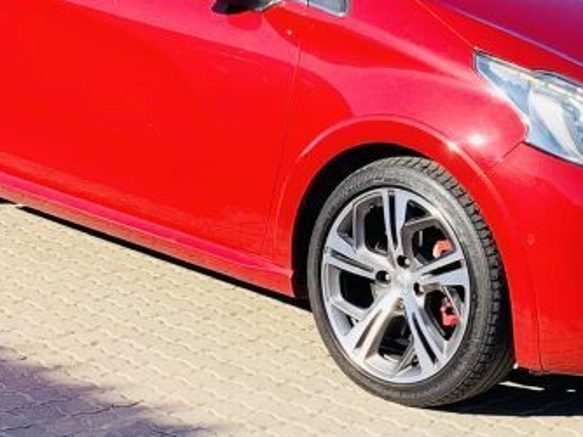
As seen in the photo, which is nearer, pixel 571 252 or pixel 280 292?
pixel 571 252

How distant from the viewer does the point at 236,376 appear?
4.90m

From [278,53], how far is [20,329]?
1150mm

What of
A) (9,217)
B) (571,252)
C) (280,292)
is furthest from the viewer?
(9,217)

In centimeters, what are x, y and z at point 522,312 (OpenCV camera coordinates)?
(61, 24, 447)

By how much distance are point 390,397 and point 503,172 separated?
750 mm

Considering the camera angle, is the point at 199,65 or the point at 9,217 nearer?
the point at 199,65

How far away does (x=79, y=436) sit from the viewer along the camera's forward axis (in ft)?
14.3

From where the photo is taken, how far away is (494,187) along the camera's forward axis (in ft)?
14.6

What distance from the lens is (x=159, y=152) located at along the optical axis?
5.24 meters

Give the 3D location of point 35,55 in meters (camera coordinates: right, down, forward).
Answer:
(-0.83, -0.53, 5.55)

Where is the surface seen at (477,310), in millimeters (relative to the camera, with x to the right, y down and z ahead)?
(493, 243, 4519)

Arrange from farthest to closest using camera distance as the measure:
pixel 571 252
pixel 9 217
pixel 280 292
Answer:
pixel 9 217 > pixel 280 292 > pixel 571 252

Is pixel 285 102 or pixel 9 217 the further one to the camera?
pixel 9 217

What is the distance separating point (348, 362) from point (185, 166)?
0.81 m

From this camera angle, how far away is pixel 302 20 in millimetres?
4922

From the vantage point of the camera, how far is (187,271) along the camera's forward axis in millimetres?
5894

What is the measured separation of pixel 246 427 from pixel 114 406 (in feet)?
1.21

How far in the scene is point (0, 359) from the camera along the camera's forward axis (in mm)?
4911

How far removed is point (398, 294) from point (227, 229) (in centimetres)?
66

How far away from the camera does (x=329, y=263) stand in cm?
486

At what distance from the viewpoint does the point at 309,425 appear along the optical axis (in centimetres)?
456

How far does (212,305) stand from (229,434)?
1.15 m
